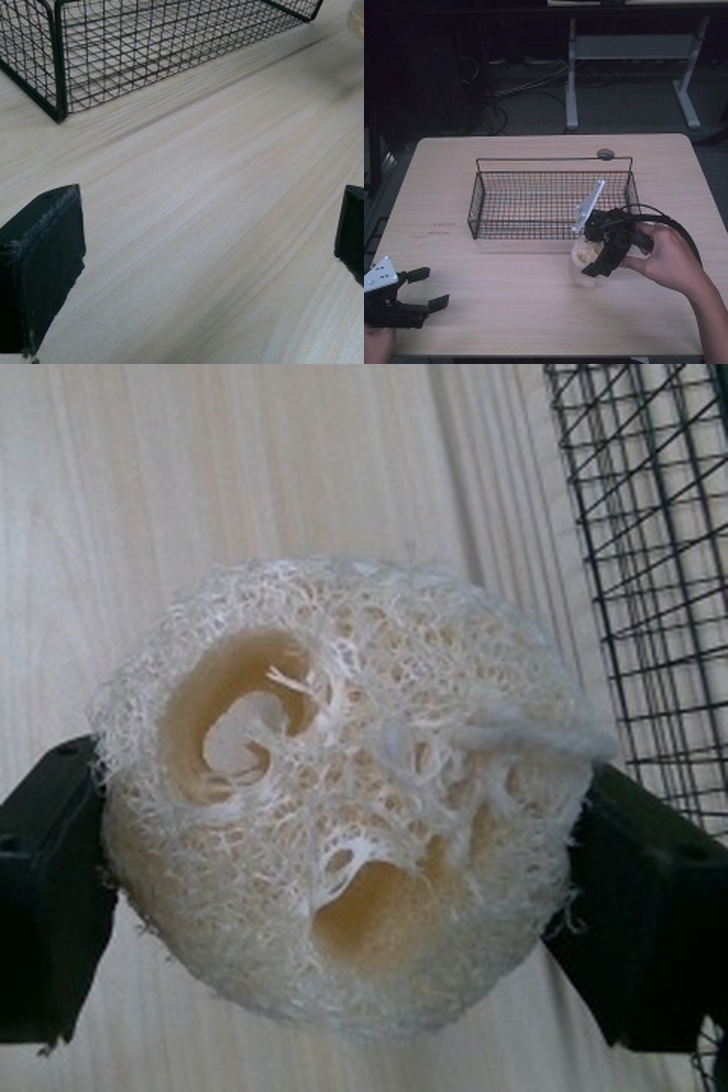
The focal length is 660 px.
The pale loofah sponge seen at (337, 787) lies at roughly 7.7 cm from the camera.
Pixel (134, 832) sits 8.0 cm from the camera.
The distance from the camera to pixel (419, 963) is 8.2 cm.
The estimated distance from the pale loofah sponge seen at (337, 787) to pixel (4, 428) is 21.0 cm.
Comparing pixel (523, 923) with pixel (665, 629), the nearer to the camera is pixel (523, 923).
